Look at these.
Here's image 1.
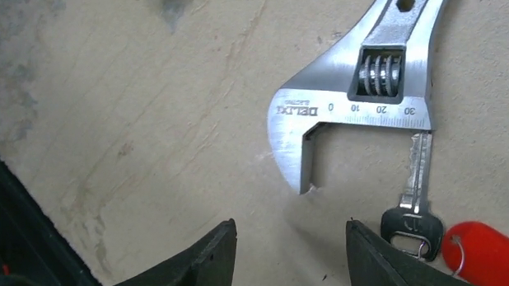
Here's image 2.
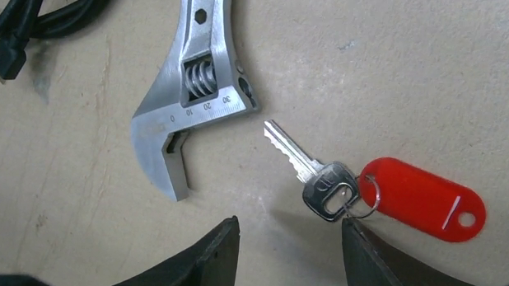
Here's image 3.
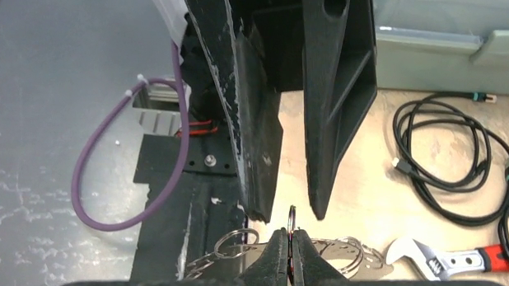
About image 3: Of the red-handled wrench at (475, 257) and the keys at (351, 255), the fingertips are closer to the keys.
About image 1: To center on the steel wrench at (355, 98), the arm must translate right.
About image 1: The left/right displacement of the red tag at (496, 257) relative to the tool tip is 8 centimetres right.
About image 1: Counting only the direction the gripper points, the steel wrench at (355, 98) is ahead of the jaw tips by 3 centimetres.
